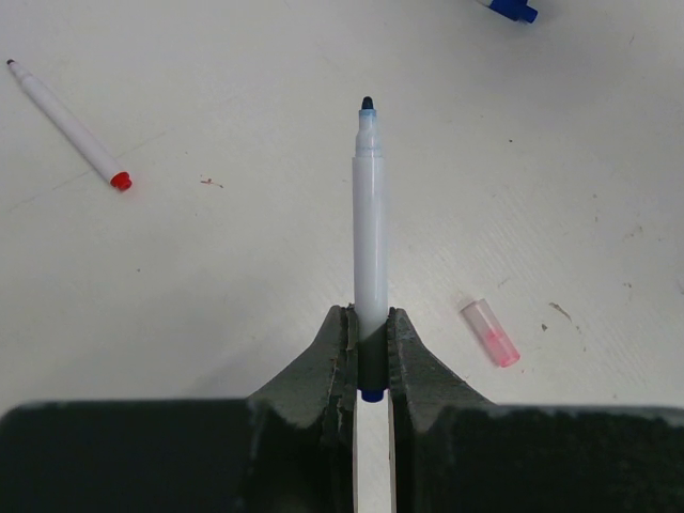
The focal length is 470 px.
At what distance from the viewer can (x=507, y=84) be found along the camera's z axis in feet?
0.98

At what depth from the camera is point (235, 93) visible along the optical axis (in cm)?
26.3

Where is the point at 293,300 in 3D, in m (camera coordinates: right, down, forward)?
(-0.024, 0.023, 0.240)

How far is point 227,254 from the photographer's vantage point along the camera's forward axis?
240mm

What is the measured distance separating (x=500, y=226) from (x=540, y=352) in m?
0.08

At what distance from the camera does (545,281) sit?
269 millimetres

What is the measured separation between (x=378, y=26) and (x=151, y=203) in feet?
0.57

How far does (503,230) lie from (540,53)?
0.448 feet

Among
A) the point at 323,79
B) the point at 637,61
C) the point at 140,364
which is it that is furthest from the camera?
the point at 637,61

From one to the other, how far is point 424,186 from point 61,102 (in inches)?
7.66

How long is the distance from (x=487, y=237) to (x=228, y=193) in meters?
0.15

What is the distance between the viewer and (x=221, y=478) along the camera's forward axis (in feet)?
0.13

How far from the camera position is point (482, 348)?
0.826 ft

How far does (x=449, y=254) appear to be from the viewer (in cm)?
26.2

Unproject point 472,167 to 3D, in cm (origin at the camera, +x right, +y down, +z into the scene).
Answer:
(8.0, -5.4, 27.9)

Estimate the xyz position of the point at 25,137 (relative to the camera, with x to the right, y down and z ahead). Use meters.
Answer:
(-0.153, -0.058, 0.237)

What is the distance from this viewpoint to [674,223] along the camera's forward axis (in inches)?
11.73

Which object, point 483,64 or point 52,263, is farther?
point 483,64

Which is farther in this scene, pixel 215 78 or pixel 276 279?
pixel 215 78

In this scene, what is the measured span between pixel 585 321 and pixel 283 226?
18.6cm

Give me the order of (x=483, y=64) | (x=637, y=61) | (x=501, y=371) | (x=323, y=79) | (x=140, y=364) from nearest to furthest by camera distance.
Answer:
(x=140, y=364), (x=501, y=371), (x=323, y=79), (x=483, y=64), (x=637, y=61)

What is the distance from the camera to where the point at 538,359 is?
25.6 cm

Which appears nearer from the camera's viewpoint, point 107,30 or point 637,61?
point 107,30
